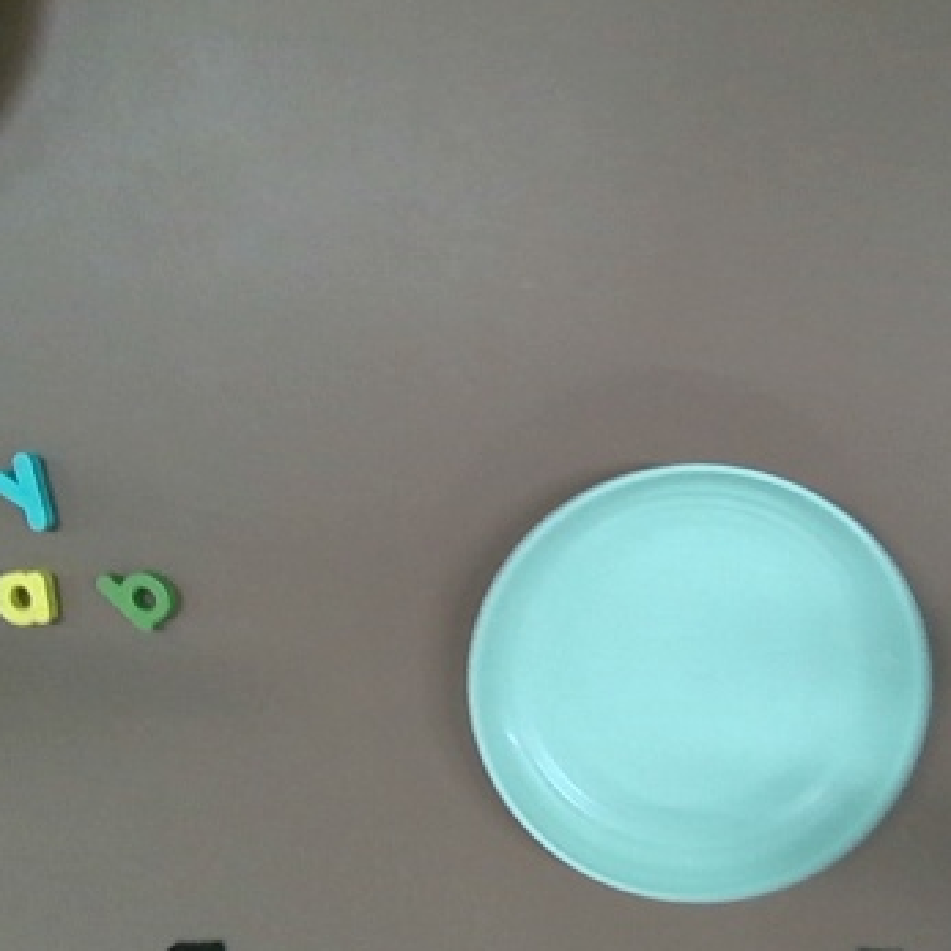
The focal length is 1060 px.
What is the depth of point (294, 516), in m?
0.48
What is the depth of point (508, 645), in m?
0.47
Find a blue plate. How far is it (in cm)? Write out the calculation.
Location: (702, 653)
Edges: (470, 683), (927, 683)
Apparent size = 927 − 470 = 457 px
Actual size ≈ 20.1 cm
Depth = focal length × actual size ÷ apparent size = 1060 × 20.1 ÷ 457 = 46.6 cm
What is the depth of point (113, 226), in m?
0.46
